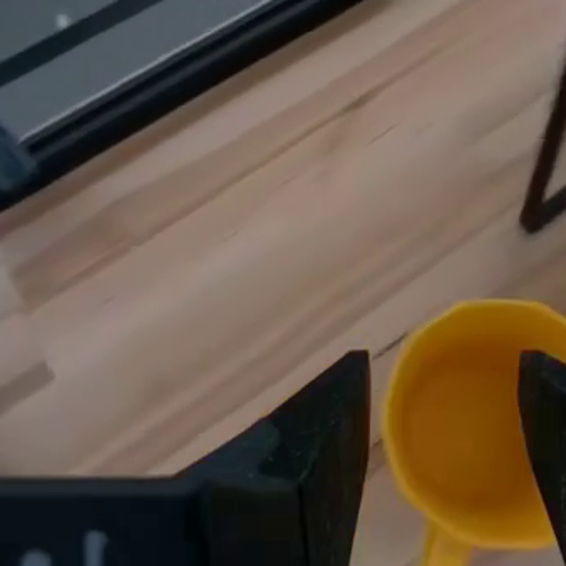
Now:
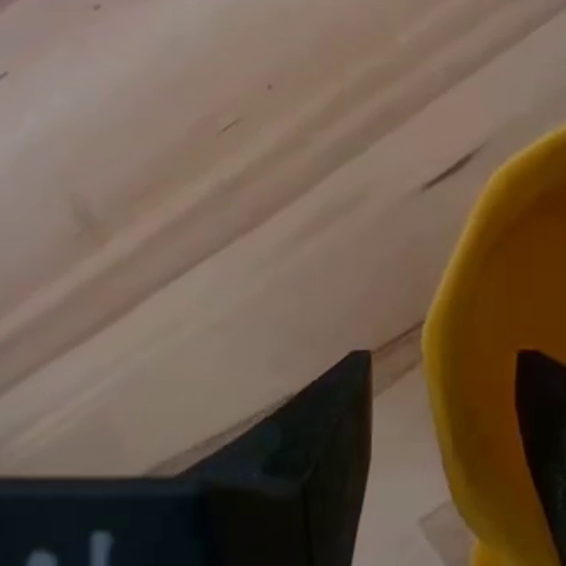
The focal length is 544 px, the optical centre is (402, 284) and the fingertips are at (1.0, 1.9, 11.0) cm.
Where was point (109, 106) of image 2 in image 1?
[180, 316]
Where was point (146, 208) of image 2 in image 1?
[201, 376]
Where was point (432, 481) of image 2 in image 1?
[402, 547]
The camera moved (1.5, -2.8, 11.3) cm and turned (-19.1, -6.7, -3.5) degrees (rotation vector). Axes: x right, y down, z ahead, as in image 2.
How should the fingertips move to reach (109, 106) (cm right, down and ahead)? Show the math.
In image 1: (180, 316)
Lens distortion: small
Without the rotation = (180, 316) rotated by (19.1, 6.7, 3.5) degrees = (248, 121)
Disparity in x = 248 - 109 = 139 px
Pixels from centre = 248 - 402 = -154 px
Depth = (focal length * move right - pixels from centre * move ahead) / disparity = (544 * 1.5 - (-154) * 11.3) / 139 = (816 - (-1740.2)) / 139 = 2556.2 / 139 = 18.4 cm
Right of the camera = (x - centre x) * depth / focal length = (109 - 402) * 18.4 / 544 = -9.9 cm
Down from the camera = (y - centre y) * depth / focal length = (106 - 284) * 18.4 / 544 = -6.0 cm
From the fingertips = (right, down, depth) - fingertips = (-9.9, -6.0, 18.4) - (1.0, 1.9, 11.0) = (-10.9, -7.9, 7.4) cm
Between the fingers? no
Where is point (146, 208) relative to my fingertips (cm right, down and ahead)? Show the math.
In image 1: (201, 376)
Lens distortion: small
Without the rotation = (201, 376) rotated by (19.1, 6.7, 3.5) degrees = (271, 183)
Disparity in x = 271 - 146 = 125 px
Pixels from centre = 271 - 402 = -131 px
Depth = (focal length * move right - pixels from centre * move ahead) / disparity = (544 * 1.5 - (-131) * 11.3) / 125 = (816 - (-1480.3)) / 125 = 2296.3 / 125 = 18.4 cm
Right of the camera = (x - centre x) * depth / focal length = (146 - 402) * 18.4 / 544 = -8.7 cm
Down from the camera = (y - centre y) * depth / focal length = (208 - 284) * 18.4 / 544 = -2.6 cm
From the fingertips = (right, down, depth) - fingertips = (-8.7, -2.6, 18.4) - (1.0, 1.9, 11.0) = (-9.7, -4.5, 7.4) cm
Between the fingers? no
